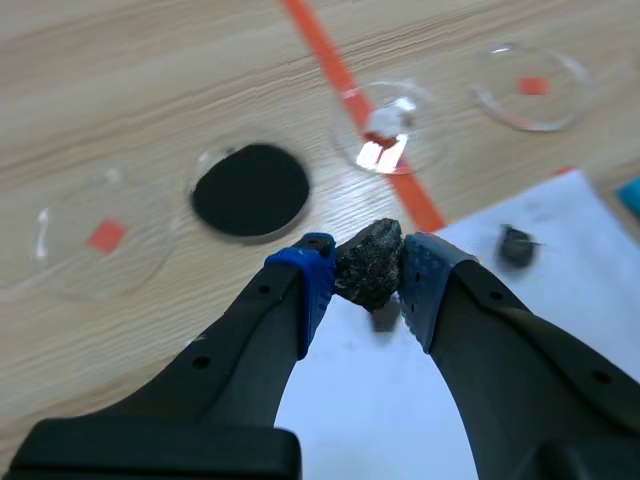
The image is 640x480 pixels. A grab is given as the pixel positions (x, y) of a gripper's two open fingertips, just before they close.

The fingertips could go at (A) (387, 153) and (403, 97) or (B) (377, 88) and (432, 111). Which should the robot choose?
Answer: A

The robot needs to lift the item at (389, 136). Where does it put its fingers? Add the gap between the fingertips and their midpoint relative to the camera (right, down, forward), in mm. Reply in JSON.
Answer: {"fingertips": [[361, 110], [417, 136]], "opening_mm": 48, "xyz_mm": [50, -95, 300]}

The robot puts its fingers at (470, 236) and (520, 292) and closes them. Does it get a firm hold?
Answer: No

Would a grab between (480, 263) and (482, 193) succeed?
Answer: No

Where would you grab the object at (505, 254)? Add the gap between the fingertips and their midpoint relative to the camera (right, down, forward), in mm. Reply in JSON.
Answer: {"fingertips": [[485, 225], [537, 277]], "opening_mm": 47, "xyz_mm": [124, 2, 259]}

